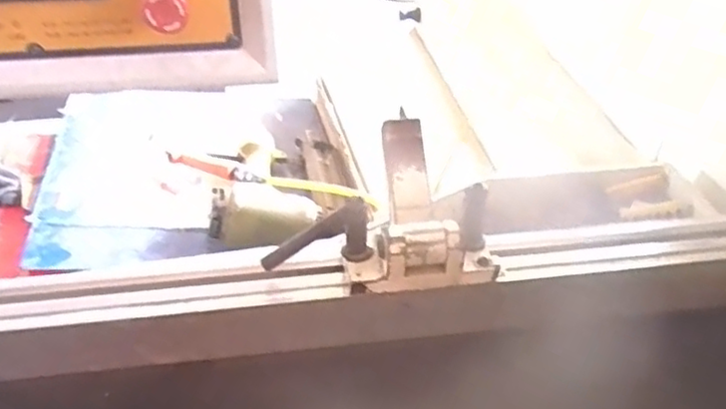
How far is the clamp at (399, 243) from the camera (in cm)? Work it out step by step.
Edges: (262, 266), (500, 267)
Real size ≈ 24.2 cm
Size in the image = √((500 − 262)² + (267 − 266)²) = 238 px
Focal length ≈ 660 px
Distance from the camera = focal length × real size ÷ size in the image = 660 × 24.2 ÷ 238 = 67.1 cm
